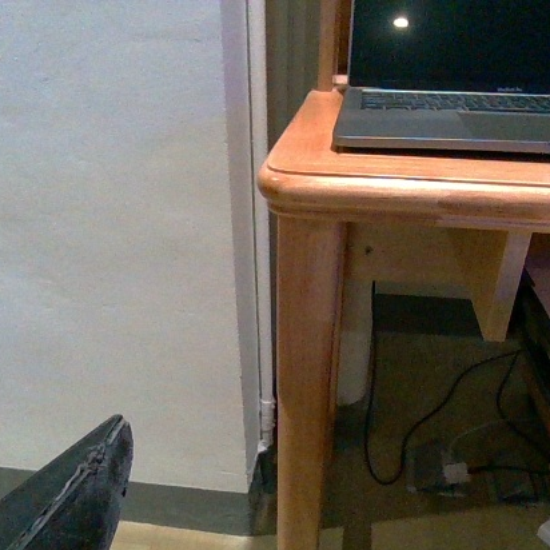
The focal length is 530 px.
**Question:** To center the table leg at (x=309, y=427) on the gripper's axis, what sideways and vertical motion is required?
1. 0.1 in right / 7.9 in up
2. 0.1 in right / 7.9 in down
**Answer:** 2

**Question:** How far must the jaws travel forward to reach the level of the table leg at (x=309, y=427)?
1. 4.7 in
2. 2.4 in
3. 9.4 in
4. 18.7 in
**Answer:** 3

